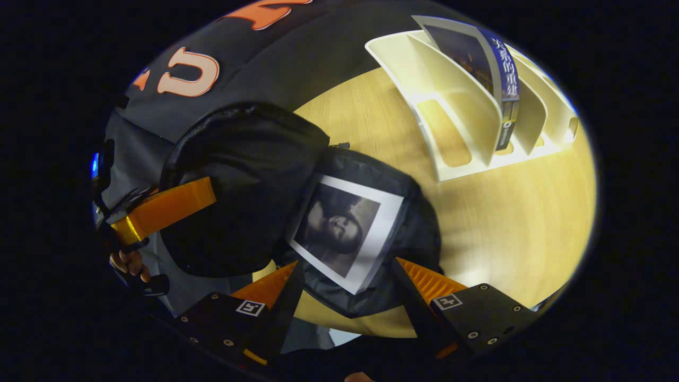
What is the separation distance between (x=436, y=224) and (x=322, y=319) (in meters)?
0.277

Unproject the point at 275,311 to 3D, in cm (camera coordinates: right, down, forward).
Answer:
(-3.5, 7.0, 6.6)

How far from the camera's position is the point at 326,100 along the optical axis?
47.8cm

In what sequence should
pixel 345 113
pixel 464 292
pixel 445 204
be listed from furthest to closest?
pixel 345 113, pixel 445 204, pixel 464 292

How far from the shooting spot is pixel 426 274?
0.334 feet

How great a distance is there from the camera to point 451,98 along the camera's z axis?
22.5cm

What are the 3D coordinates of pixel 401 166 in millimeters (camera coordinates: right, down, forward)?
(98, -53, 261)

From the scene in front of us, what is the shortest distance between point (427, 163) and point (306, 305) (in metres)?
0.371

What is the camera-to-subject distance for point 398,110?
301 mm

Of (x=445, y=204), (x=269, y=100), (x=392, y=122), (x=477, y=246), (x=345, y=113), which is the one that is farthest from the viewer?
(x=269, y=100)

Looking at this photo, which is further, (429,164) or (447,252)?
(429,164)

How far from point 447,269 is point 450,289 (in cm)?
12.3

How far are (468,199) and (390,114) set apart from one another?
0.244m

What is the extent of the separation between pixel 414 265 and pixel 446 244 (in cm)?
9.8

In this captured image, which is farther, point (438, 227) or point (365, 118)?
point (365, 118)

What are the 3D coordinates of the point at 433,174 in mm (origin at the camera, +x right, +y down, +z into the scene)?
(136, -36, 224)

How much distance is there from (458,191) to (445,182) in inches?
0.99

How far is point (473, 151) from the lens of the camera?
7.39 inches

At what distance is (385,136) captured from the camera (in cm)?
30.0

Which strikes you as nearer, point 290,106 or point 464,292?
point 464,292

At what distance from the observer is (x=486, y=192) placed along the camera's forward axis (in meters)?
0.162

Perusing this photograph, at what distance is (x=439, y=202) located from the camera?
0.205 m

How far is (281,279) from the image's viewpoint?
0.348 ft
